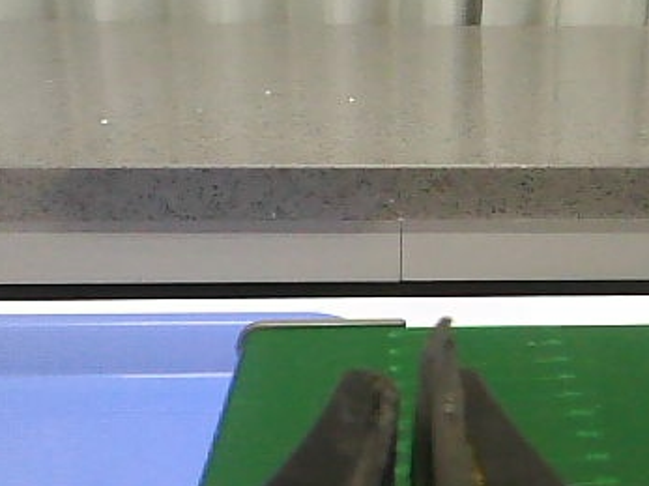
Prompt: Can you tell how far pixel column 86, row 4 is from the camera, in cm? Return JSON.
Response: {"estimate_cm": 114.6}

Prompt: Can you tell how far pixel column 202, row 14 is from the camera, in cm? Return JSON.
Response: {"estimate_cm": 113.6}

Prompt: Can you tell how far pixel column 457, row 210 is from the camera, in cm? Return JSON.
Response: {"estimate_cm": 60.6}

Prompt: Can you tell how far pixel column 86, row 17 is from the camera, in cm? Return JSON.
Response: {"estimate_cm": 115.9}

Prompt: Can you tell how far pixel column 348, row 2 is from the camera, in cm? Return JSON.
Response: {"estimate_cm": 112.1}

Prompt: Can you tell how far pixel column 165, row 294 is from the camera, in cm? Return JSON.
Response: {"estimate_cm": 64.6}

